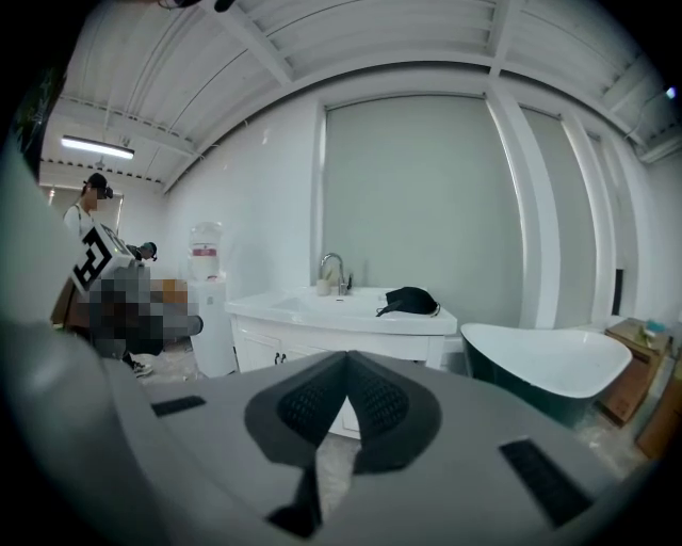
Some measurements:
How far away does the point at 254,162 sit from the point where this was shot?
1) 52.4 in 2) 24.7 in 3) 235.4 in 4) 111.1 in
1

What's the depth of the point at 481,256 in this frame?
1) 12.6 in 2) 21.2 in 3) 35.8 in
3

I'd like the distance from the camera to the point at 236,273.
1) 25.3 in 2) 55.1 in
2

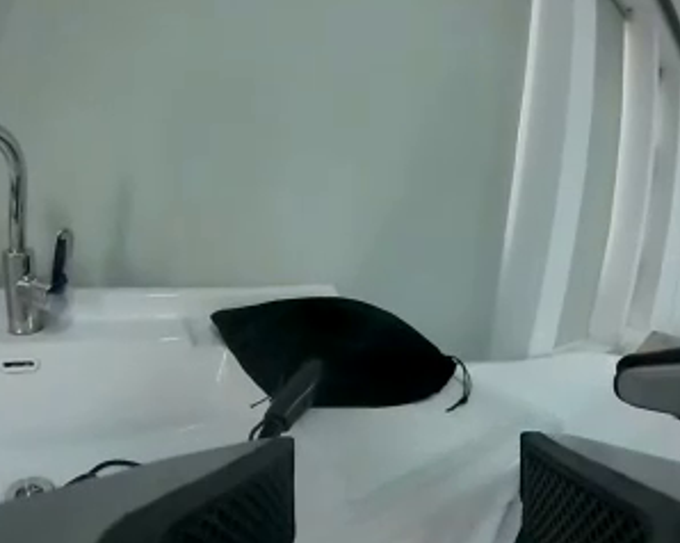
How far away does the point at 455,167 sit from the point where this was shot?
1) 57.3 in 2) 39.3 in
2

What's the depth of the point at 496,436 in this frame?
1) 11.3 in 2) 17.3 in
1

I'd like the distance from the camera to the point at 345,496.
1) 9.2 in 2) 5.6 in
1

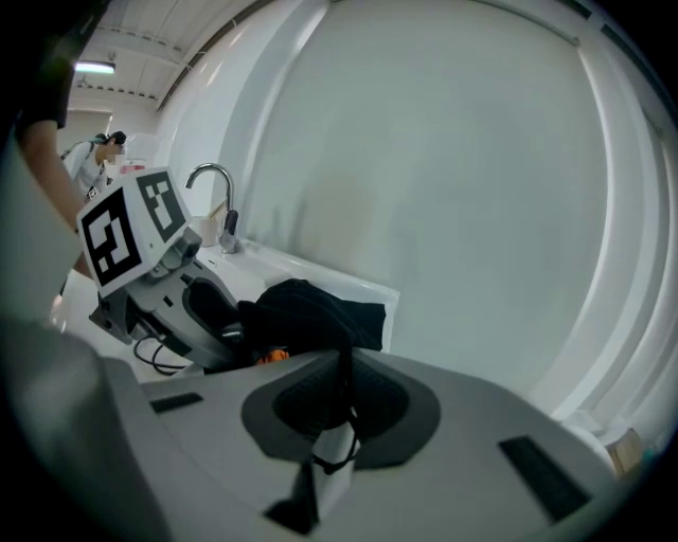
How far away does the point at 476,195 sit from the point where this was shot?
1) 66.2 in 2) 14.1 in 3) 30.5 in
2

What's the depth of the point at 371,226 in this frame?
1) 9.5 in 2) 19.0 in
2

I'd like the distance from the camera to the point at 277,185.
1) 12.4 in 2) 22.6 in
2

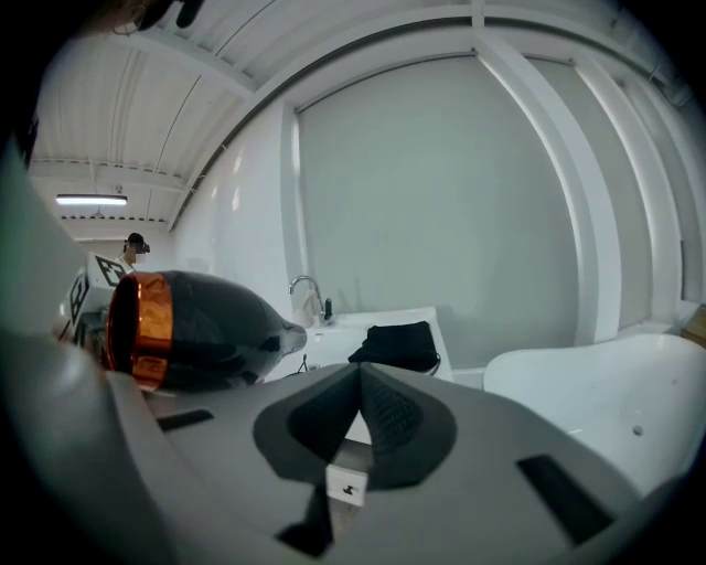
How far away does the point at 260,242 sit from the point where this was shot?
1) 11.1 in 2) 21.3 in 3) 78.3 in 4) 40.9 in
4

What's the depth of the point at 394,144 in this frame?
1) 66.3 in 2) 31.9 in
2

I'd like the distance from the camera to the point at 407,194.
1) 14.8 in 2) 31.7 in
2

